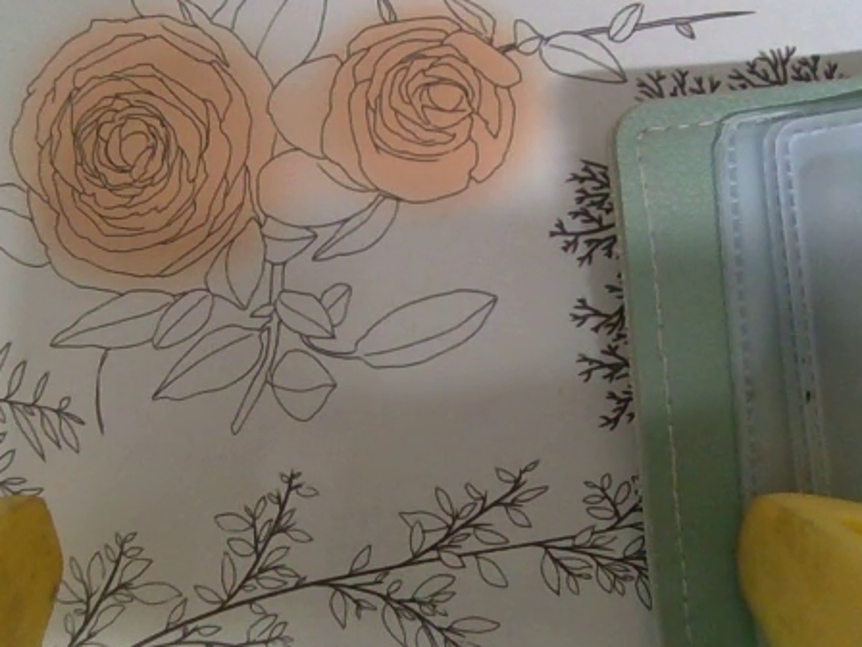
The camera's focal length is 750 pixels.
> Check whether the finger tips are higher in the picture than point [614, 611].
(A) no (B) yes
B
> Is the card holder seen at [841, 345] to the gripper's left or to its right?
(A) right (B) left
A
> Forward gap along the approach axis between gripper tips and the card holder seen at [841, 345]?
0.8 centimetres
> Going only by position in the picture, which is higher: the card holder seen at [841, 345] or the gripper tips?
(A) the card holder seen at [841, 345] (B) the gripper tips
A
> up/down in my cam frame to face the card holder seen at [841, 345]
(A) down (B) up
B
